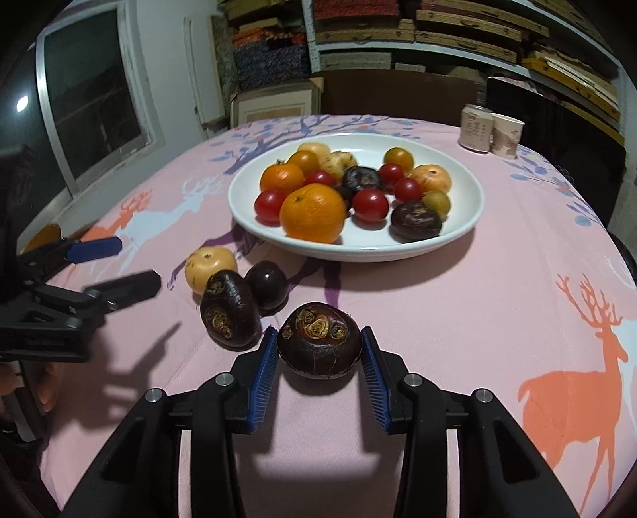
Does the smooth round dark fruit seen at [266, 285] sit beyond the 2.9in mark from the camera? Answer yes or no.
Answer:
Yes
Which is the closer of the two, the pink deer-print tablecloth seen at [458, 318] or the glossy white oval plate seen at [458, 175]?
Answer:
pink deer-print tablecloth
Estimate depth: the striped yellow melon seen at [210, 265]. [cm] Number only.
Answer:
16.0
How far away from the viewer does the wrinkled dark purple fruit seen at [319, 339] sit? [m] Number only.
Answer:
0.107
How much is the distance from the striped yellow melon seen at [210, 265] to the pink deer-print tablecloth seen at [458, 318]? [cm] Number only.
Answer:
17.3
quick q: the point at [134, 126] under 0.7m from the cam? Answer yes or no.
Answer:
No
